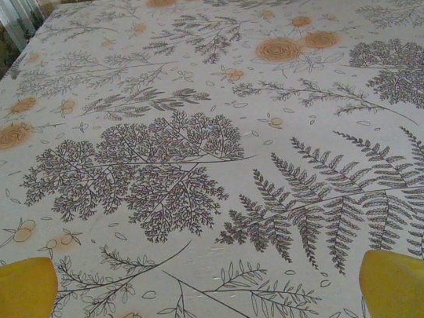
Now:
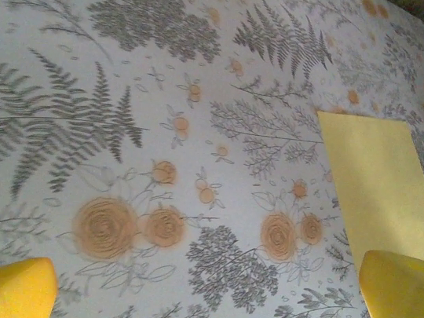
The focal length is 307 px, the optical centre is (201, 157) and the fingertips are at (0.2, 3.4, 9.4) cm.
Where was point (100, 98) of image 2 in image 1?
out of view
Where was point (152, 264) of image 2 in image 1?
out of view
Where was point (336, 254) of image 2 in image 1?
out of view
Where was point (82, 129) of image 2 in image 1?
[421, 196]
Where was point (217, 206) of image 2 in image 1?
out of view
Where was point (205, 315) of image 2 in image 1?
out of view
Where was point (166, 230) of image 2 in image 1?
out of view
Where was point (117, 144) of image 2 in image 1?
out of view
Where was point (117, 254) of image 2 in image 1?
out of view
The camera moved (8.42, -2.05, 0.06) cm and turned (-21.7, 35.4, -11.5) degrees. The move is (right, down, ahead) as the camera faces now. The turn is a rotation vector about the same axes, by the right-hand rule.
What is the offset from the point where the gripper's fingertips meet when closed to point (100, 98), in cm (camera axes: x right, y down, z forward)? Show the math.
Same point in image 1: out of view, so can't triangulate
Estimated depth: about 22.0 cm
Right of the camera = (x - centre x) * depth / focal length = (100 - 201) * 22.0 / 307 = -7.2 cm
Down from the camera = (y - centre y) * depth / focal length = (98 - 157) * 22.0 / 307 = -4.2 cm
From the fingertips = (right, down, depth) - fingertips = (-7.2, -4.2, 22.0) - (0.2, 3.4, 9.4) = (-7.4, -7.6, 12.6) cm
Would closing now pinch that exact spot? no
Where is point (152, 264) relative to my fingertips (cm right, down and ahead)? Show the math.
Same point in image 1: out of view, so can't triangulate
Estimated depth: about 20.5 cm
Right of the camera = (x - centre x) * depth / focal length = (152 - 201) * 20.5 / 307 = -3.3 cm
Down from the camera = (y - centre y) * depth / focal length = (264 - 157) * 20.5 / 307 = 7.1 cm
From the fingertips = (right, down, depth) - fingertips = (-3.3, 7.1, 20.5) - (0.2, 3.4, 9.4) = (-3.5, 3.7, 11.1) cm
Would closing now pinch that exact spot? no
